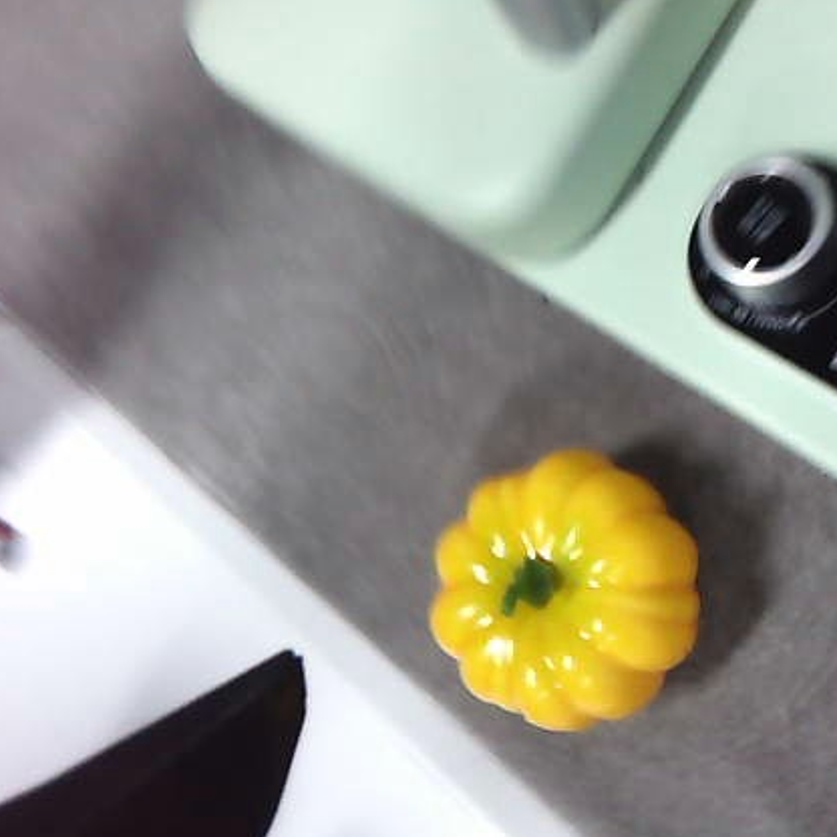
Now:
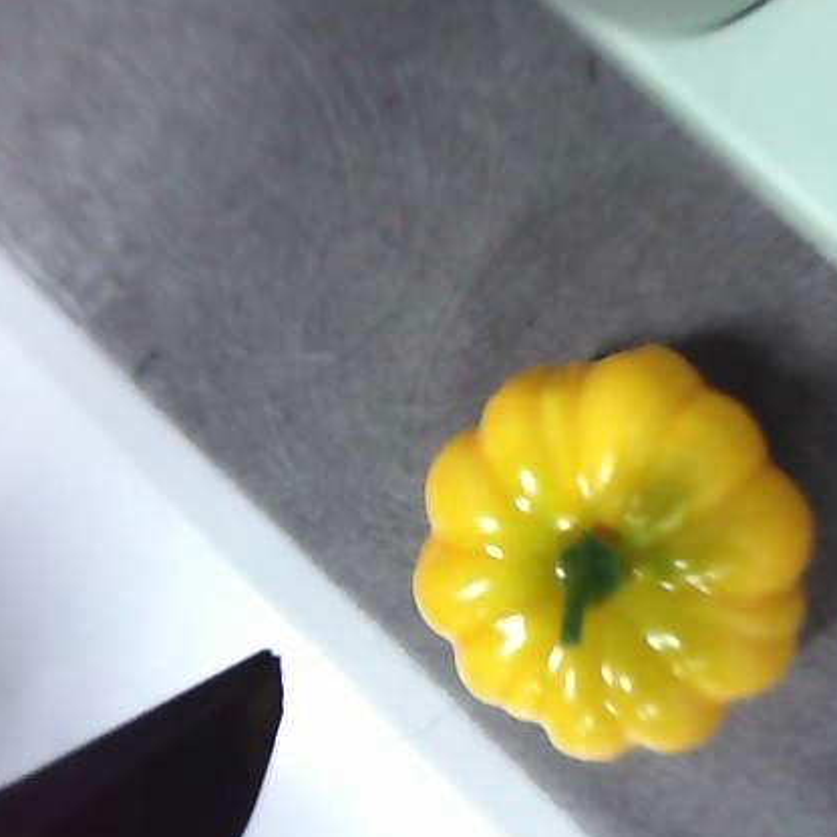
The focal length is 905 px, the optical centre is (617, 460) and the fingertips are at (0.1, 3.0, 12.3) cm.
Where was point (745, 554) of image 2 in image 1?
[636, 561]
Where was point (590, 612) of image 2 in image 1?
[538, 615]
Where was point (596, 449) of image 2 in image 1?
[533, 508]
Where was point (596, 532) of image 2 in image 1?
[536, 558]
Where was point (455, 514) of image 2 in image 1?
[456, 567]
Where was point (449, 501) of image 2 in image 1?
[452, 561]
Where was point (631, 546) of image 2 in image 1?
[559, 564]
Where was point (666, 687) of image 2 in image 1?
[596, 664]
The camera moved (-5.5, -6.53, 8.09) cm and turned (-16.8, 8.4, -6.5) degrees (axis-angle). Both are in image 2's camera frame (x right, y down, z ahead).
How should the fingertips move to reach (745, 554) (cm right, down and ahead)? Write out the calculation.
Same point in image 1: (636, 561)
Lens distortion: small
With the camera's turn undone = (636, 561) rotated by (16.8, -8.4, 6.5) degrees = (505, 287)
Shift in y = 287 - 554 = -267 px
Pixels from centre = 287 - 460 = -173 px
Depth = (focal length · move down - pixels from centre · move ahead) / shift = (905 · (-6.53) - (-173) · 8.09) / (-267) = (-5909.65 - (-1399.57)) / (-267) = -4510.08 / (-267) = 16.9 cm
Right of the camera = (x - centre x) · depth / focal length = (745 - 617) · 16.9 / 905 = 2.4 cm
Down from the camera = (y - centre y) · depth / focal length = (554 - 460) · 16.9 / 905 = 1.8 cm
From the fingertips = (right, down, depth) - fingertips = (2.4, 1.8, 16.9) - (0.1, 3.0, 12.3) = (2.3, -1.2, 4.6) cm
Between the fingers? no
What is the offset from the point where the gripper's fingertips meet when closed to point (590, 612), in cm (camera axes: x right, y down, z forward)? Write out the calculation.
Same point in image 1: (538, 615)
Lens distortion: small
With the camera's turn undone = (538, 615) rotated by (16.8, -8.4, 6.5) degrees = (399, 330)
Shift in y = 330 - 612 = -282 px
Pixels from centre = 330 - 460 = -130 px
Depth = (focal length · move down - pixels from centre · move ahead) / shift = (905 · (-6.53) - (-130) · 8.09) / (-282) = (-5909.65 - (-1051.7)) / (-282) = -4857.95 / (-282) = 17.2 cm
Right of the camera = (x - centre x) · depth / focal length = (590 - 617) · 17.2 / 905 = -0.5 cm
Down from the camera = (y - centre y) · depth / focal length = (612 - 460) · 17.2 / 905 = 2.9 cm
From the fingertips = (right, down, depth) - fingertips = (-0.5, 2.9, 17.2) - (0.1, 3.0, 12.3) = (-0.6, -0.1, 4.9) cm
Between the fingers? no
